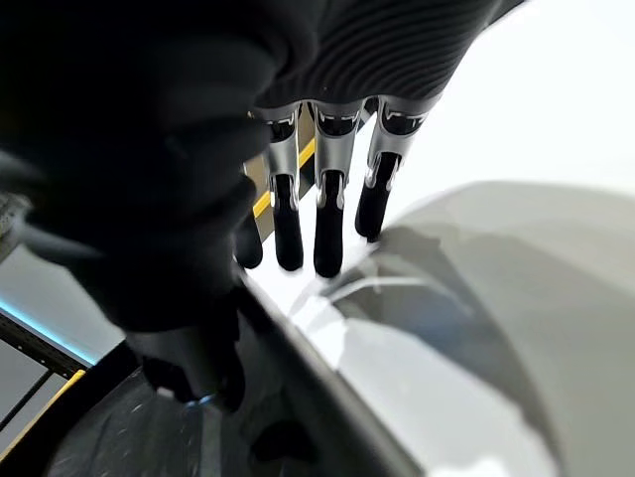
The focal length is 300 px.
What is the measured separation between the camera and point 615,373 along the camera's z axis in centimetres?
4.3

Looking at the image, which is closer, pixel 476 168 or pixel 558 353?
pixel 558 353

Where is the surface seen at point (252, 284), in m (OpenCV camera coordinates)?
(-0.012, 0.007, 0.061)

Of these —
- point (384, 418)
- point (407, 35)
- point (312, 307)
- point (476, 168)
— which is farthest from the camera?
point (312, 307)

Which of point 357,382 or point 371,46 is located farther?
point 357,382

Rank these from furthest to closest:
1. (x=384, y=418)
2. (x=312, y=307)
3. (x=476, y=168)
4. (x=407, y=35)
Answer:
(x=312, y=307) > (x=476, y=168) > (x=384, y=418) > (x=407, y=35)

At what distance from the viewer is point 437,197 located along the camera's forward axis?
0.402 feet

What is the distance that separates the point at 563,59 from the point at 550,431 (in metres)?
0.09

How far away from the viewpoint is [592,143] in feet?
0.20

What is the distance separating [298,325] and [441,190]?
85mm

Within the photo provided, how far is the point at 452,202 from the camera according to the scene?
84mm

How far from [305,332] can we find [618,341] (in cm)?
10.4

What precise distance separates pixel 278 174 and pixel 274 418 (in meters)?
0.10

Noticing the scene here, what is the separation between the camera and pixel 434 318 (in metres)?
0.06

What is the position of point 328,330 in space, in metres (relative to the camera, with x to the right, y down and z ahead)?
(0.008, 0.034, 0.127)

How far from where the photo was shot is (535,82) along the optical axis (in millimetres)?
80

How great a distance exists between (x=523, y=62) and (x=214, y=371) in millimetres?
116

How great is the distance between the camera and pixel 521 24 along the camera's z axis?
9.8cm

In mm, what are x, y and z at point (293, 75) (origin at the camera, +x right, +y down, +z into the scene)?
(-2, -24, 41)

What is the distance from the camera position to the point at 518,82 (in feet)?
0.28

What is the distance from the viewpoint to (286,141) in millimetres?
115

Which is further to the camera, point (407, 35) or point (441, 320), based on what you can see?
point (441, 320)

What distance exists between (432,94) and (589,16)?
0.159 ft
